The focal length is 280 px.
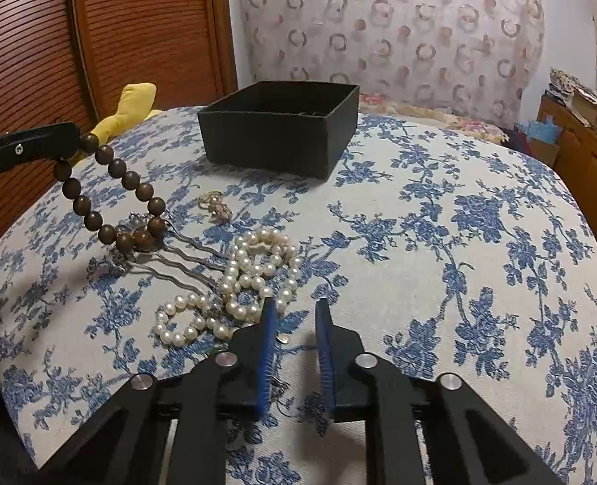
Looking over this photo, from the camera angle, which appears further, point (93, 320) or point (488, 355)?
point (93, 320)

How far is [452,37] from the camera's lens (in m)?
1.287

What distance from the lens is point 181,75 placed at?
978 millimetres

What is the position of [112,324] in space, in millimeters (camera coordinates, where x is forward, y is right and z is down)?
(139, -116, 52)

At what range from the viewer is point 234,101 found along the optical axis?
27.2cm

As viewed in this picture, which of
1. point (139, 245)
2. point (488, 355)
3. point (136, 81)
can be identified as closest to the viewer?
point (488, 355)

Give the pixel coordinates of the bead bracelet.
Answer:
(118, 192)

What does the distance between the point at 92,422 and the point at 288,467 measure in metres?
0.082

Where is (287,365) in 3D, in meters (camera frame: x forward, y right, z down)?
(0.124, -0.005, 0.059)

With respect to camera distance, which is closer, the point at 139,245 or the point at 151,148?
the point at 139,245

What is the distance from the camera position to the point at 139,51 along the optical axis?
2.368 ft

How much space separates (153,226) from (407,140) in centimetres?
27.6

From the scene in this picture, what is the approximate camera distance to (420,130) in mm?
309

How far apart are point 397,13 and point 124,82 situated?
69.55 inches

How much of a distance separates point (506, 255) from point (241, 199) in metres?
0.211

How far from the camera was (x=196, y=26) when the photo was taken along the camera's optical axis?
92.3cm

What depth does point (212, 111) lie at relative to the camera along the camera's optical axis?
0.223 m

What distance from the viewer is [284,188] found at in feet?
0.741
